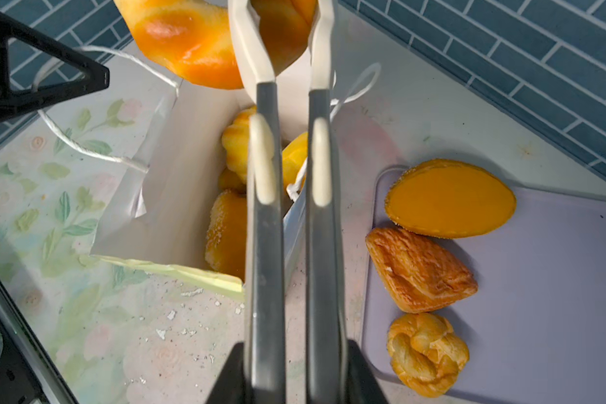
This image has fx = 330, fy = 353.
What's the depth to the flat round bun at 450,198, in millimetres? Roughly 435 millimetres from the viewpoint.
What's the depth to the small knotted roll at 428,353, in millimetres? Roughly 391 millimetres from the viewpoint.
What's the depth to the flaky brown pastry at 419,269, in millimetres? Roughly 410 millimetres from the viewpoint.
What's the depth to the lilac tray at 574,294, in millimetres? Roughly 441 millimetres from the viewpoint.
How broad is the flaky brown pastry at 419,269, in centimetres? About 8.9 centimetres across.
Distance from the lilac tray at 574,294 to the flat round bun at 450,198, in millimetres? About 208 millimetres, straight-line.
